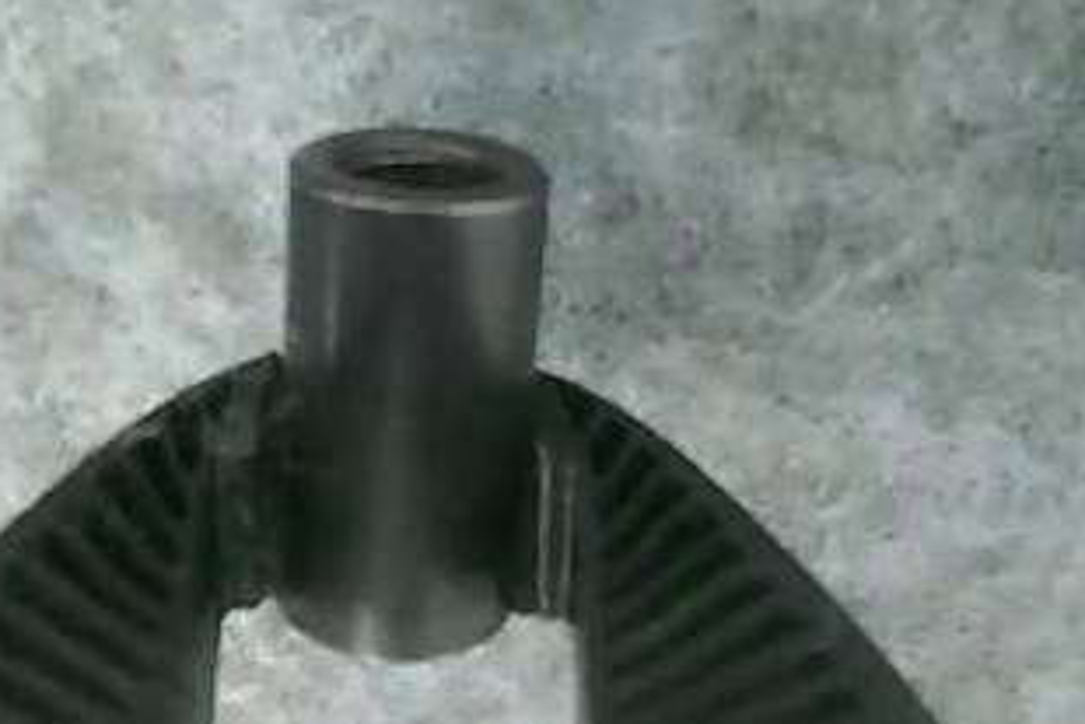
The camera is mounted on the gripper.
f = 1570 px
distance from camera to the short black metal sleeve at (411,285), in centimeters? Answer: 10.9cm
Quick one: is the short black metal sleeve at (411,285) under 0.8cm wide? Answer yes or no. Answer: no
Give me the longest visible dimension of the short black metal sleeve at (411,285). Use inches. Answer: 1.5in
